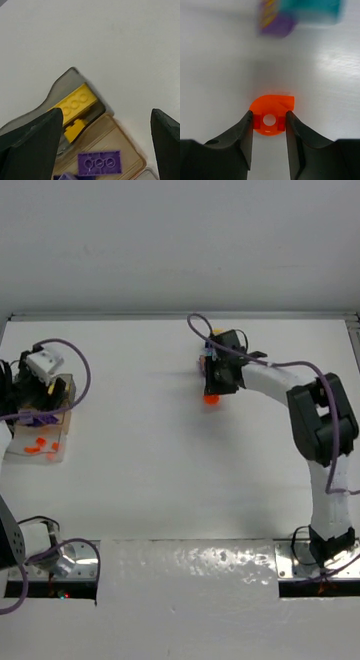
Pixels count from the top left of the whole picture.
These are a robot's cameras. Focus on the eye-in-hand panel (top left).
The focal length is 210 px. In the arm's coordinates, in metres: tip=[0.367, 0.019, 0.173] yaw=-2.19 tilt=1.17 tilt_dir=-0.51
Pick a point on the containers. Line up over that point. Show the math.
Containers: pixel (126, 144)
Going straight down, the gripper lands at: (139, 131)
Offset right in the image ~ -0.021 m
Offset up in the image ~ -0.019 m
Image right, in the arm's axes = (cos(yaw), sin(yaw)) = (cos(-2.19), sin(-2.19)) = (-0.580, -0.814)
Image up, in the arm's axes = (-sin(yaw), cos(yaw)) = (0.814, -0.580)
Move = offset right * image right + offset up * image up = -0.021 * (-0.580, -0.814) + (-0.019) * (0.814, -0.580) = (-0.003, 0.028) m
New position = tip + move = (0.367, 0.019) + (-0.003, 0.028) = (0.364, 0.047) m
Length of the move = sqrt((-0.003)**2 + 0.028**2) = 0.028 m
Lined up already (within 0.02 m)? 0.028 >= 0.02, so no
